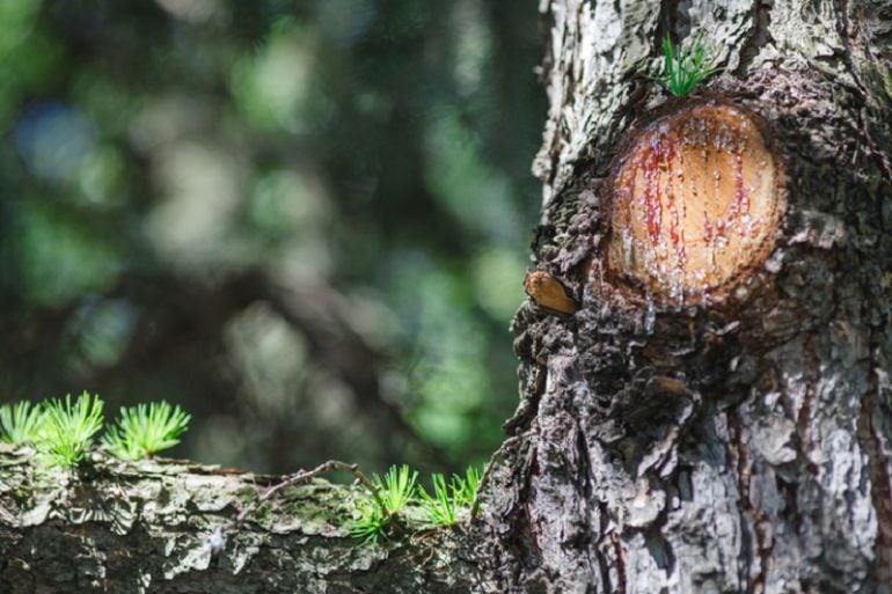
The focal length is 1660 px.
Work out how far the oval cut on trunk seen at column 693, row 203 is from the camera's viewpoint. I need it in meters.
0.756 meters
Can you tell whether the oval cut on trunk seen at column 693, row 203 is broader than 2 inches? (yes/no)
yes
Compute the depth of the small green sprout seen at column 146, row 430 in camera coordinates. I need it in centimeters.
89.6 centimeters
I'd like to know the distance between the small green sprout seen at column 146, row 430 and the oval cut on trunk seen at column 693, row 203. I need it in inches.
12.9 inches
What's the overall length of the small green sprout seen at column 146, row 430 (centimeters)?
4.8 centimeters
